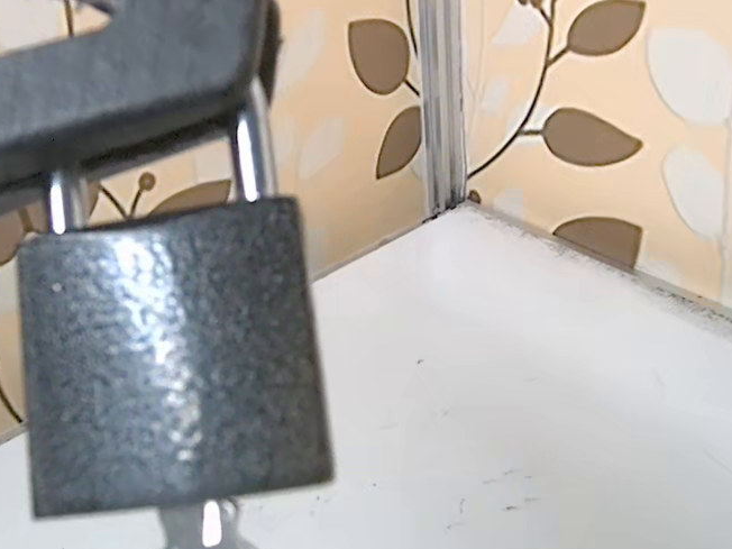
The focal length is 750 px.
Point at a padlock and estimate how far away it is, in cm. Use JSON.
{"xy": [164, 308], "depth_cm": 7.5}
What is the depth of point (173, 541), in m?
0.077
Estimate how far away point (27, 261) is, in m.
0.077
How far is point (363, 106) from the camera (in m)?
0.822
